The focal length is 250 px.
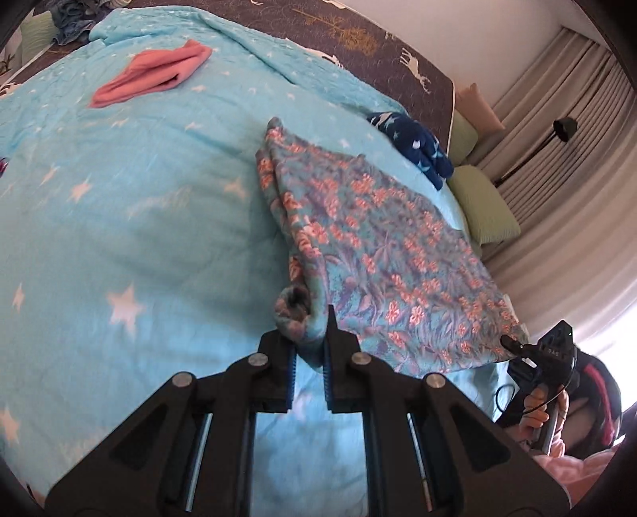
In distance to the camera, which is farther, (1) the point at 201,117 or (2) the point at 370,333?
(1) the point at 201,117

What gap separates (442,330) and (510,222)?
109.4cm

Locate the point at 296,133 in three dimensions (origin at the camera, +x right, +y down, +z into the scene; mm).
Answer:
(-16, -168, 318)

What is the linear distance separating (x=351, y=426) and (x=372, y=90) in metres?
1.073

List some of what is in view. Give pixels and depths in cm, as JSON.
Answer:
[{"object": "turquoise star quilt", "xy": [131, 222], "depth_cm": 14.0}, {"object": "floral garment", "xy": [382, 259], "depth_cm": 21.6}, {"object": "folded pink cloth", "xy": [153, 74], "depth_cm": 27.1}, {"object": "navy star-print garment", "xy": [418, 147], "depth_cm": 53.3}]

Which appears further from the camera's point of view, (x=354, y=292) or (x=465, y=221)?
(x=465, y=221)

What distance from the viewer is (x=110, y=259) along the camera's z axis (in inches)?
4.72

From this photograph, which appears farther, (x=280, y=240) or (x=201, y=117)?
(x=201, y=117)

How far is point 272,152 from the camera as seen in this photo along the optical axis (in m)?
0.207

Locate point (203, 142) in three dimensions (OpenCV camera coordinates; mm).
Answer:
(-106, -111, 214)

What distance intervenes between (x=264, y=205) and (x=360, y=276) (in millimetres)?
98

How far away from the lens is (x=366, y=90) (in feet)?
2.642

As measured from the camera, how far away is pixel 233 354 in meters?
0.128

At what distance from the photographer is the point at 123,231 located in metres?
0.134

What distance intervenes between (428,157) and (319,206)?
51.6cm

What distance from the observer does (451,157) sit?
121.5 centimetres

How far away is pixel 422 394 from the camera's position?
0.063 m

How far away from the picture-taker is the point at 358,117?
0.551m
